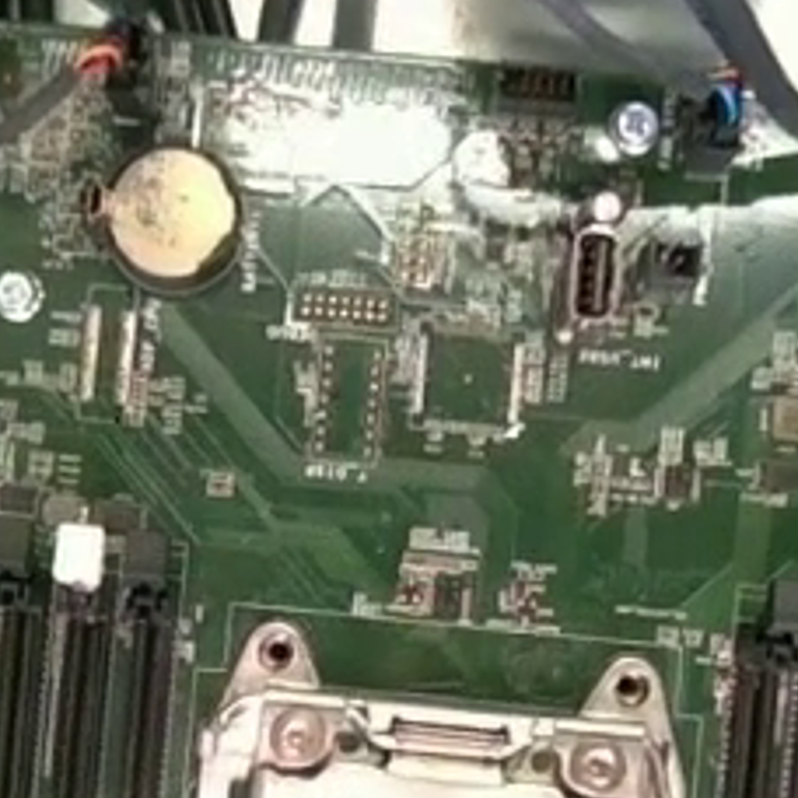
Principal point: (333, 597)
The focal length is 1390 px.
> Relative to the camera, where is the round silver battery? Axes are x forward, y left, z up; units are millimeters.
(217, 26, 60)
